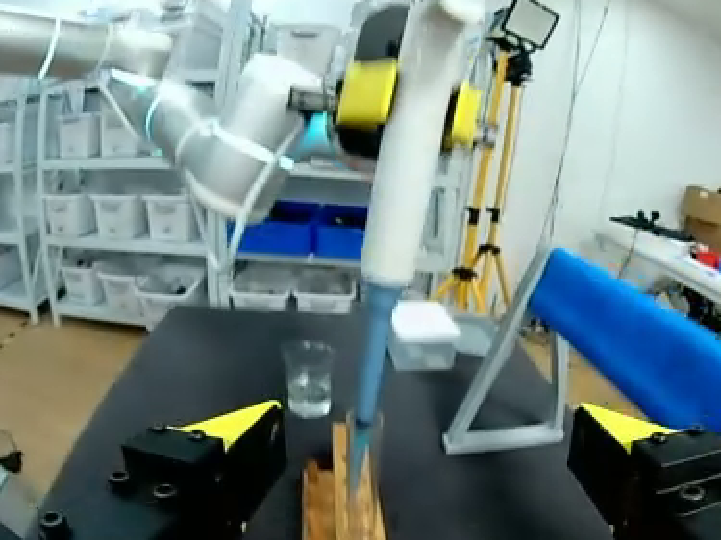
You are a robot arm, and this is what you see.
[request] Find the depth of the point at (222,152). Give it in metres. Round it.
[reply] approx. 0.38 metres
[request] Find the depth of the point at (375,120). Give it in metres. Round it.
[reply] approx. 0.16 metres
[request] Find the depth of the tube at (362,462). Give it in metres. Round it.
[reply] approx. 0.21 metres
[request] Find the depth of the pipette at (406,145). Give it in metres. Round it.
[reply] approx. 0.16 metres
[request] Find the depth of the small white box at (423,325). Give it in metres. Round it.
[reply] approx. 0.65 metres
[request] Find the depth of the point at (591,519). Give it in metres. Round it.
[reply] approx. 0.33 metres
